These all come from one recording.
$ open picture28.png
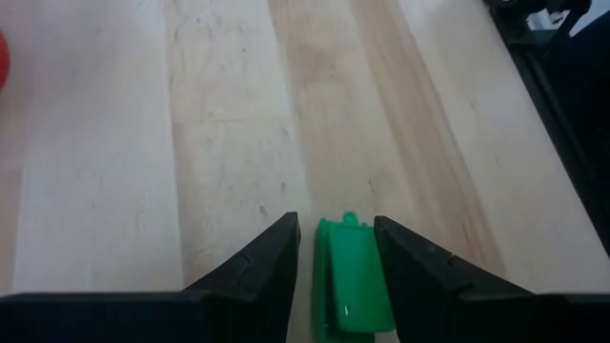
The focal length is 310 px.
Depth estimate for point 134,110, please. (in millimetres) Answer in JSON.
{"answer_mm": 111}
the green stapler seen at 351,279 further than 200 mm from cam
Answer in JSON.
{"answer": false}
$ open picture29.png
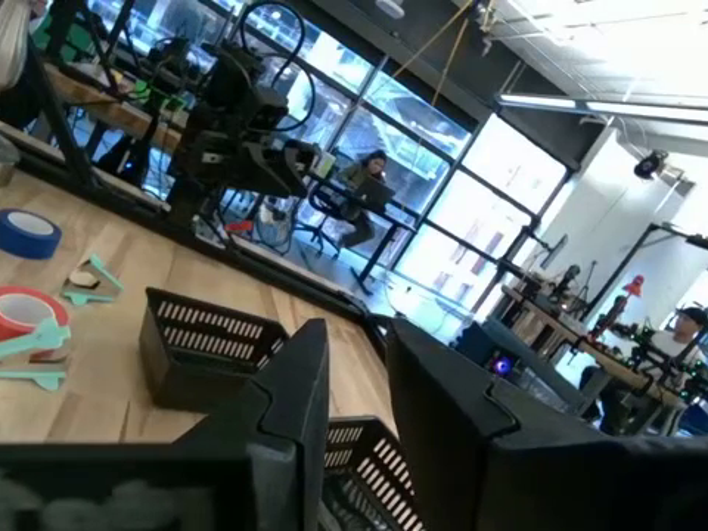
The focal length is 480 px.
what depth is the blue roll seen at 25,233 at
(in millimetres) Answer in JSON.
{"answer_mm": 446}
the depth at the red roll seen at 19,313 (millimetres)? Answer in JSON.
{"answer_mm": 345}
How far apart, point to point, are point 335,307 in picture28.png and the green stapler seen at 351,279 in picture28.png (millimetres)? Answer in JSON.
{"answer_mm": 10}
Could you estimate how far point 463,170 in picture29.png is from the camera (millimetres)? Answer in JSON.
{"answer_mm": 4267}
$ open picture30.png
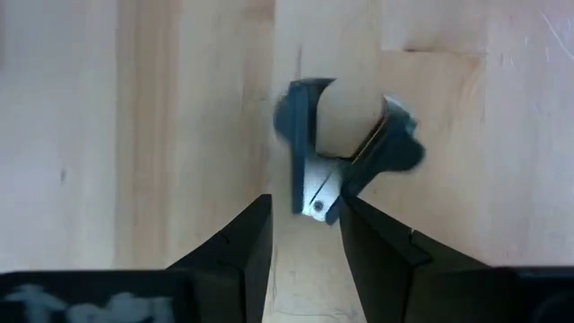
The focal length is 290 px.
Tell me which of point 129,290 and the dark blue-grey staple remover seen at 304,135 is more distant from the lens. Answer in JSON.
{"answer": "dark blue-grey staple remover seen at 304,135"}
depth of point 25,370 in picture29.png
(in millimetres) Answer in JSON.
{"answer_mm": 324}
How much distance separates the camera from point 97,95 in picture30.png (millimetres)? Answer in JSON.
{"answer_mm": 136}
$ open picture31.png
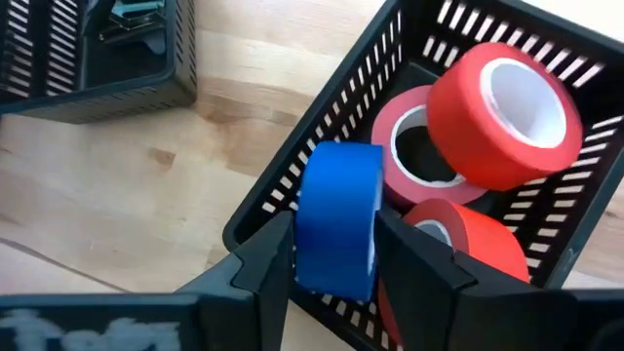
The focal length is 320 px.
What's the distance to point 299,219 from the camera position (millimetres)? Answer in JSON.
{"answer_mm": 104}
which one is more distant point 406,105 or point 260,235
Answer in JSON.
{"answer": "point 406,105"}
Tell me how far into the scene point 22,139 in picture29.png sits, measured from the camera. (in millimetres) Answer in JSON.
{"answer_mm": 668}
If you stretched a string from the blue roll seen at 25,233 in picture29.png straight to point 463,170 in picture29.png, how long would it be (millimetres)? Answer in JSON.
{"answer_mm": 4106}
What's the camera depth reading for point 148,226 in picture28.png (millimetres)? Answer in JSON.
{"answer_mm": 99}
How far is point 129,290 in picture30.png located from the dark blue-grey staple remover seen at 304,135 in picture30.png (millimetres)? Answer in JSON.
{"answer_mm": 100}
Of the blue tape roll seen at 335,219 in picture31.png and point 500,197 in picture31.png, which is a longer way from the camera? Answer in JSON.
{"answer": "point 500,197 in picture31.png"}
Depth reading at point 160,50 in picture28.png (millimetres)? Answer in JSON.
{"answer_mm": 122}
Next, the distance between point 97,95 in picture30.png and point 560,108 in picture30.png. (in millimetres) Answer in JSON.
{"answer_mm": 202}
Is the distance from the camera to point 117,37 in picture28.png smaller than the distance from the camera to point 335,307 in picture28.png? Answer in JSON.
{"answer": false}
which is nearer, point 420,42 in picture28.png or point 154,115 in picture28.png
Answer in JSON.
{"answer": "point 154,115 in picture28.png"}
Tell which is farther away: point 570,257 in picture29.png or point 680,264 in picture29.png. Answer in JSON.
{"answer": "point 570,257 in picture29.png"}
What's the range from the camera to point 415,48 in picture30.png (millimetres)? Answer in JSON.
{"answer_mm": 125}
